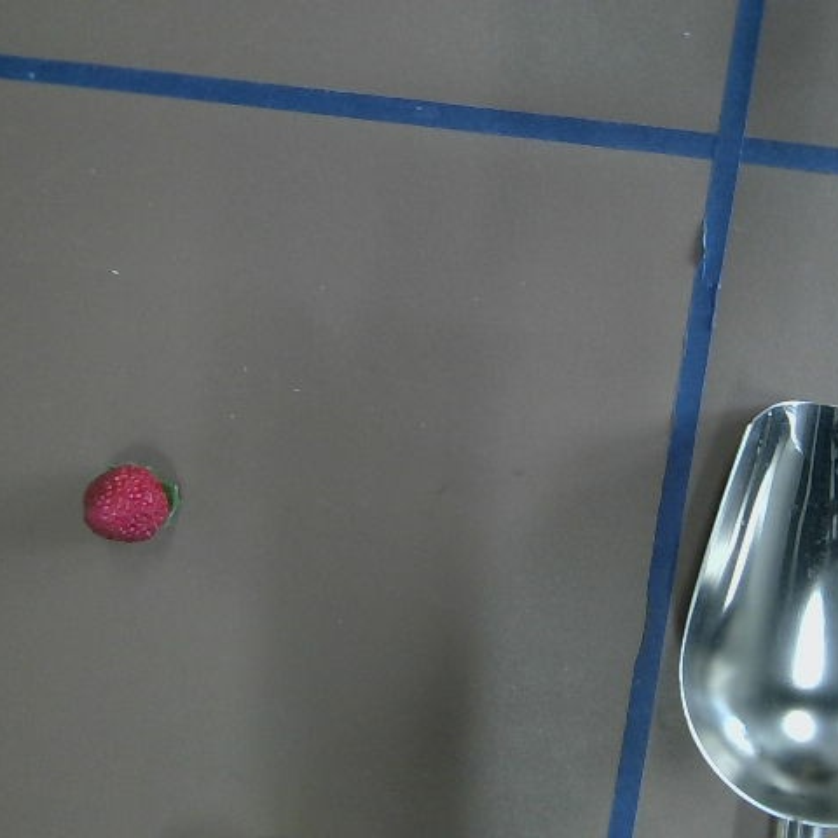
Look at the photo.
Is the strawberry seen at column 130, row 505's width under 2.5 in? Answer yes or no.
Yes
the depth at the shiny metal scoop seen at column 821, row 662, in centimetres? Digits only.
30.0
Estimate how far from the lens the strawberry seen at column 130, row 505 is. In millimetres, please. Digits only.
316
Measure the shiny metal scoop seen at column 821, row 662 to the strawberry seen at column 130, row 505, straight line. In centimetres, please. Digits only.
27.0
